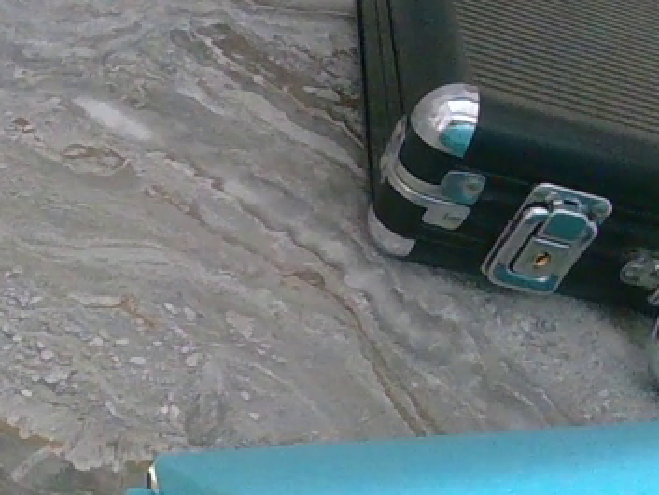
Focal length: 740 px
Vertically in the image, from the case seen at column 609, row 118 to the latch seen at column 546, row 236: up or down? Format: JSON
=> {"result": "down"}
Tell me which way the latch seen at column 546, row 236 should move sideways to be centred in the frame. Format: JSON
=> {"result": "left"}
